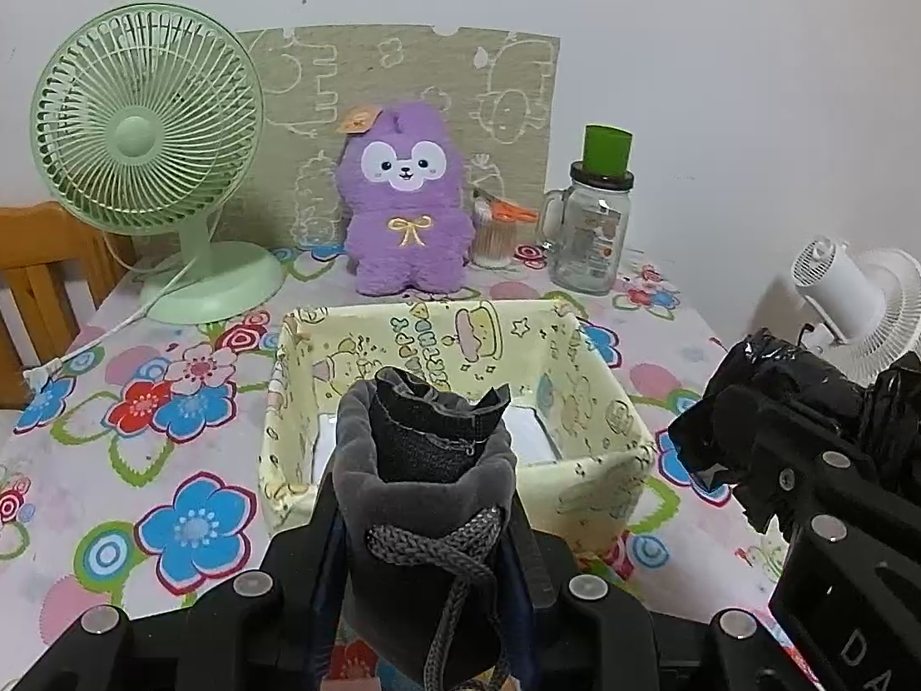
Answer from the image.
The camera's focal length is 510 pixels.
Input: Were the two exactly the same model, which would appear tinier in this gripper's view, the purple plush toy or the grey drawstring pouch? Format: JSON
Output: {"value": "the purple plush toy"}
Input: Which of the purple plush toy or the grey drawstring pouch could a straight wire from the camera reach using the shorter length? Format: JSON
Output: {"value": "the grey drawstring pouch"}
Input: Which is nearer to bumping into the top border of the picture: the purple plush toy or the grey drawstring pouch? Format: JSON
Output: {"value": "the purple plush toy"}
